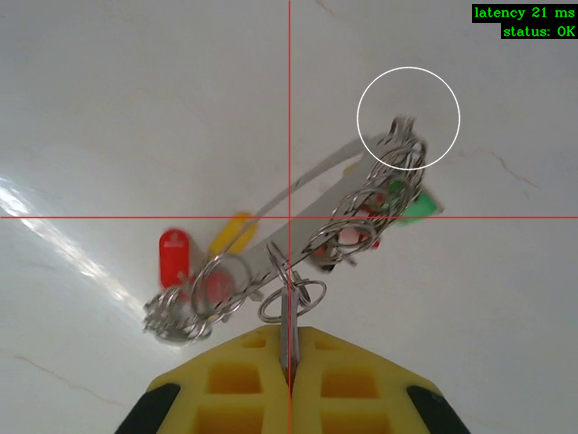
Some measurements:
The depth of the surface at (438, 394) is 6.1 centimetres.
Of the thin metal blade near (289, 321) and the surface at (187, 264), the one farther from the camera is the surface at (187, 264).
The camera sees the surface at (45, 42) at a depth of 23.3 centimetres.
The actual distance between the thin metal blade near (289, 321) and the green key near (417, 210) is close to 24.1 centimetres.
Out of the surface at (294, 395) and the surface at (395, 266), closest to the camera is the surface at (294, 395).
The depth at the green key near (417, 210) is 29.7 centimetres.
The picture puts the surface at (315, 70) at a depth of 26.4 centimetres.
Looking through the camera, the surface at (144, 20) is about 23.9 centimetres away.
